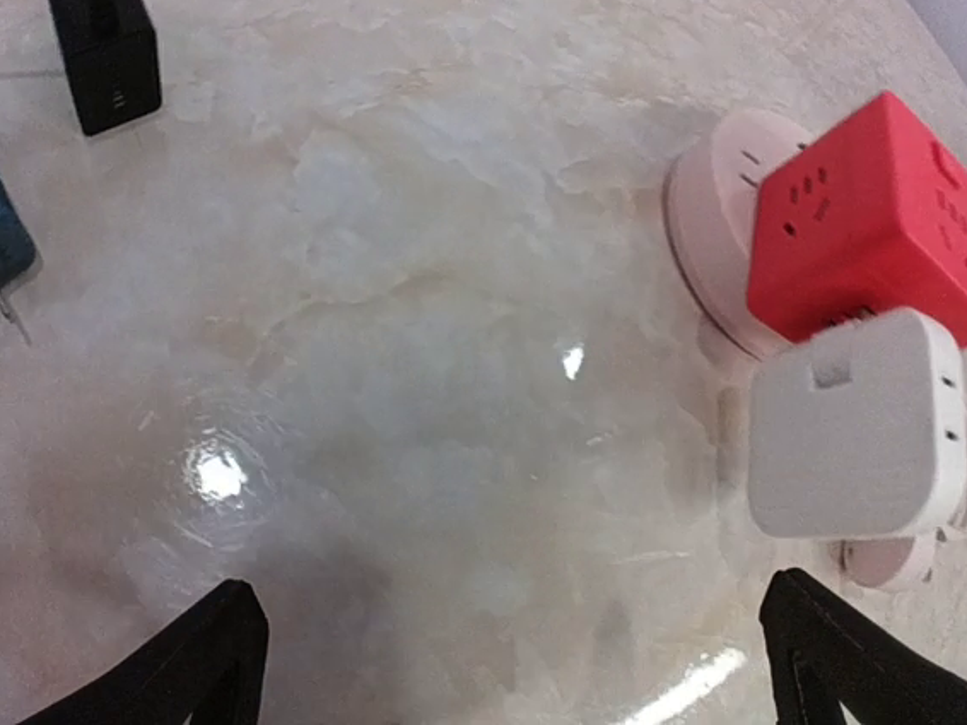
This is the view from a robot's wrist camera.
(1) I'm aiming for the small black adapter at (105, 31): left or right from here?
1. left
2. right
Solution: 1
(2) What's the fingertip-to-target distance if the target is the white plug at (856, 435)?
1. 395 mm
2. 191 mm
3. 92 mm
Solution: 3
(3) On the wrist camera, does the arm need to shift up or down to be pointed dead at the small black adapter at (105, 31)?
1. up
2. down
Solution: 1
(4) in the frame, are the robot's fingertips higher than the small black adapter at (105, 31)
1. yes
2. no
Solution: 2
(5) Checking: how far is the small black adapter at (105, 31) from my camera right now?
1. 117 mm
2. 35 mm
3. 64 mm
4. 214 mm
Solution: 1
